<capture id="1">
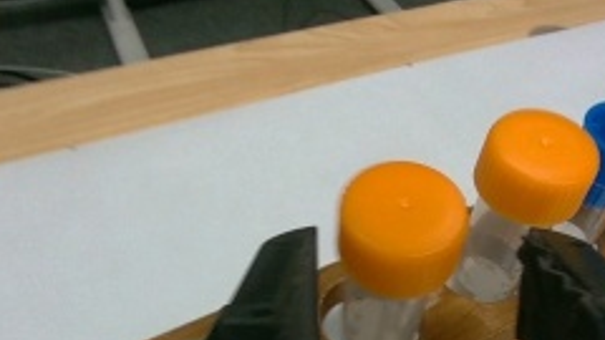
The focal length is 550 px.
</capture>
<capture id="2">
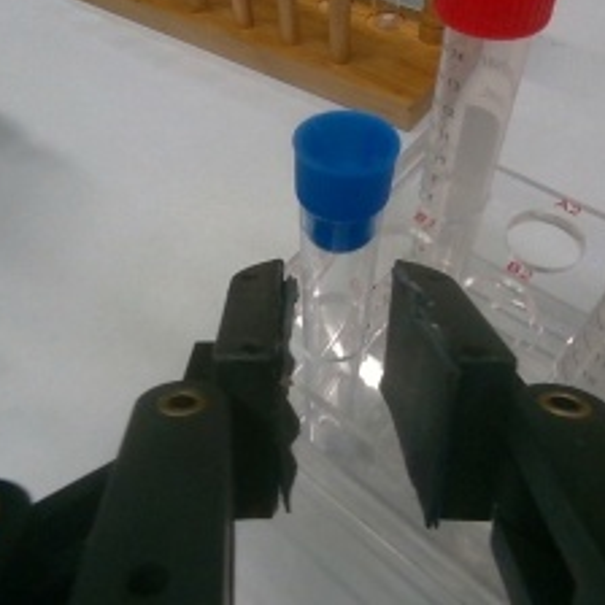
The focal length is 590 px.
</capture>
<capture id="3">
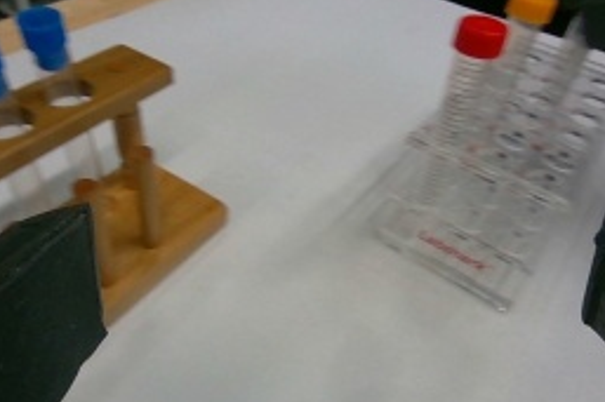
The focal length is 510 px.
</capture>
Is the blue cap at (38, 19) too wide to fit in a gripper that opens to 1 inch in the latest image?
Nope.
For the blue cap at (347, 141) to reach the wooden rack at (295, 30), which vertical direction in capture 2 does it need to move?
Up.
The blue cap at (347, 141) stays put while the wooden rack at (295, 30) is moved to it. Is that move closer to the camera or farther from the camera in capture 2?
Closer.
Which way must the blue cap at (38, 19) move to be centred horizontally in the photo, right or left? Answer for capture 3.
Right.
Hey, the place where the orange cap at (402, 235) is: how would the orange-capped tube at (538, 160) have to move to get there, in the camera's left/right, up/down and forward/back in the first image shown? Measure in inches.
Left 0.8 inches, then down 0.5 inches, then back 0.1 inches.
